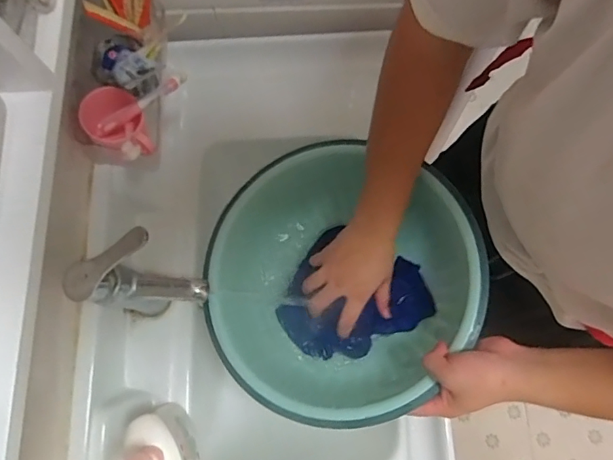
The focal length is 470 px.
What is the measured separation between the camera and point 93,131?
650 mm

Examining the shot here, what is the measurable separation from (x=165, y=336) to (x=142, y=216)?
7.09 inches

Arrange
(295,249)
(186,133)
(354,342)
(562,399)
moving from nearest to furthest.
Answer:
(562,399) < (354,342) < (295,249) < (186,133)

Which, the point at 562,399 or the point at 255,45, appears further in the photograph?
the point at 255,45

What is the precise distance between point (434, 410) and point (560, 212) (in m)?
0.25

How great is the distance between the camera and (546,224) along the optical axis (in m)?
0.43

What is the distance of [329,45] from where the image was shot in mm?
752

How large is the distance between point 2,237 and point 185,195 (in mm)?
403

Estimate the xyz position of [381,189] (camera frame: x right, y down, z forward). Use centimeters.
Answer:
(8.8, -4.7, 54.8)

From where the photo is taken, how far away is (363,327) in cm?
62.7

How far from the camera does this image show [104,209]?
2.186 feet

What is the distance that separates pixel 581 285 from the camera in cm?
42.6

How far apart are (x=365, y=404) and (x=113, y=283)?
317 mm

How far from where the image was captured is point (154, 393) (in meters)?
0.67

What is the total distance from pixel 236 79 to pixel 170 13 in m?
0.14

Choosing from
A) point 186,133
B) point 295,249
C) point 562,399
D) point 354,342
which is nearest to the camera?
point 562,399

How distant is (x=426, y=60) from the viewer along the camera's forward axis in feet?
1.48

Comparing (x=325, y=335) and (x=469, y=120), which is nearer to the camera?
(x=325, y=335)

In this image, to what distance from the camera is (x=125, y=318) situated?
67.1 cm

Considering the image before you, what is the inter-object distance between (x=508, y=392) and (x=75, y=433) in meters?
0.51

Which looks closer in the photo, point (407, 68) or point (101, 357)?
point (407, 68)

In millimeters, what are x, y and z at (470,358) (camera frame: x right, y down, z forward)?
(167, 131, 473)

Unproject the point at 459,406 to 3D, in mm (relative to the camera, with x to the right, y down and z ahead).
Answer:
(157, 181, 478)
